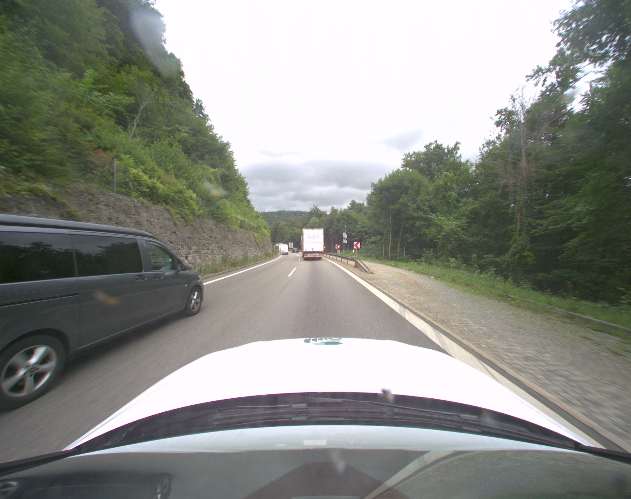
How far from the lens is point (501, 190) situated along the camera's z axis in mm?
22193

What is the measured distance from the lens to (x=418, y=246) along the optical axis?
113 ft

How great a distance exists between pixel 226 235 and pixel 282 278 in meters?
11.0

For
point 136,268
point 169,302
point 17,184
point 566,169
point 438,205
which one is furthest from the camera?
point 438,205

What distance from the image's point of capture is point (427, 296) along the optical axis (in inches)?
314

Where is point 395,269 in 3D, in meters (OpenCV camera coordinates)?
(6.60, 1.87, 20.71)

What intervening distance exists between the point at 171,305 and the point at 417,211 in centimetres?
2895

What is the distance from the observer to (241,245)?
2526 cm

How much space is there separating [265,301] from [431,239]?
31.8 meters

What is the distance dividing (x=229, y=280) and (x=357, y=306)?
8.41 m

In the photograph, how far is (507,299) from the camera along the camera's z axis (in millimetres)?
8146

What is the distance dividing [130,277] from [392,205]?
34851 millimetres

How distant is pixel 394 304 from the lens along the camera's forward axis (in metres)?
6.28

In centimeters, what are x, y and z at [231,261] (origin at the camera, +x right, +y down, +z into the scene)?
(-724, 110, 1941)

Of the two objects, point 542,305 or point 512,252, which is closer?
point 542,305

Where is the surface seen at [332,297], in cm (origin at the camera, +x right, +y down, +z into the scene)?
(41, 152, 736)

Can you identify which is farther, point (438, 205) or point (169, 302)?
point (438, 205)

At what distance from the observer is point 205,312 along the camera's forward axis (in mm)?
5851

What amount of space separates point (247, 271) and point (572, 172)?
18597 millimetres

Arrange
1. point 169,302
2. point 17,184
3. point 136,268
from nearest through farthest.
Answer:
point 136,268 → point 169,302 → point 17,184

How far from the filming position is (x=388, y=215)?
124 feet

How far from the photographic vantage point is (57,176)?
7573mm

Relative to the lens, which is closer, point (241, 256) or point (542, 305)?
point (542, 305)
